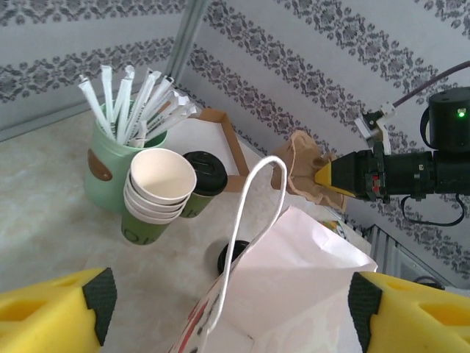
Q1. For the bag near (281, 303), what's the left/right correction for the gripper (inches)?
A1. Close to 2.6 in to the right.

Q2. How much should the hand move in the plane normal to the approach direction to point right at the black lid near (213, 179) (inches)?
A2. Move 1.2 in to the left and 5.2 in down.

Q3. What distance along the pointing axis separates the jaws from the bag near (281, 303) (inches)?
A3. Around 7.9 in to go.

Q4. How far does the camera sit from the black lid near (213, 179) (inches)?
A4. It's 18.2 in away.

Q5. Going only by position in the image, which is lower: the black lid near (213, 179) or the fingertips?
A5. The fingertips are lower in the image.

